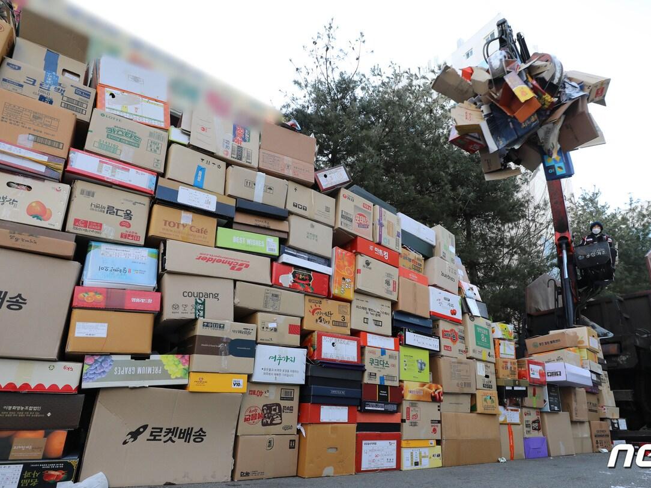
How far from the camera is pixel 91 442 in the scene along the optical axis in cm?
260

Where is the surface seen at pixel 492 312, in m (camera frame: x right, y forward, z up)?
(3.12, 8.36, -1.28)

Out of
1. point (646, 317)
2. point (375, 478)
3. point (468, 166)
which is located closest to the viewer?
point (375, 478)

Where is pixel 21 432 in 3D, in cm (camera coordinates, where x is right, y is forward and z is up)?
(-153, 245, -95)

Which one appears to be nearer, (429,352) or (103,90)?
(103,90)

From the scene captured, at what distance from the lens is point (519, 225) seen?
30.3 feet

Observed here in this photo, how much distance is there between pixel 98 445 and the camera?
2.61 meters

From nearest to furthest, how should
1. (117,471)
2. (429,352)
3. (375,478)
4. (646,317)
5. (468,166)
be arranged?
1. (117,471)
2. (375,478)
3. (429,352)
4. (646,317)
5. (468,166)

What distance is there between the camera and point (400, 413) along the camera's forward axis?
12.6ft

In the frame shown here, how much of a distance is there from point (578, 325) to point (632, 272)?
6.14 m

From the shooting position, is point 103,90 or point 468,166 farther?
point 468,166

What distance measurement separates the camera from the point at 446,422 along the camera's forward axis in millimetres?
4084

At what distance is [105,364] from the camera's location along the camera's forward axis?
274cm

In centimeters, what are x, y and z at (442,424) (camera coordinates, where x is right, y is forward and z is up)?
(106, 407, -162)

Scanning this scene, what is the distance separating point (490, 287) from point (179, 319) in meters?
6.72

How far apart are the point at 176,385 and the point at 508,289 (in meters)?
6.72

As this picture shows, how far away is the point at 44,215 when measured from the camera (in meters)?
2.88

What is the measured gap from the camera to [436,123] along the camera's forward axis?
8.23 meters

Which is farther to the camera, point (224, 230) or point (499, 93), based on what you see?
point (499, 93)

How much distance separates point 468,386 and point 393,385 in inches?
40.1

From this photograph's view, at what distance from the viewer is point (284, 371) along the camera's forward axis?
3.33 metres

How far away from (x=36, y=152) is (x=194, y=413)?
1.88 m

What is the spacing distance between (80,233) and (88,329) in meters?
0.62
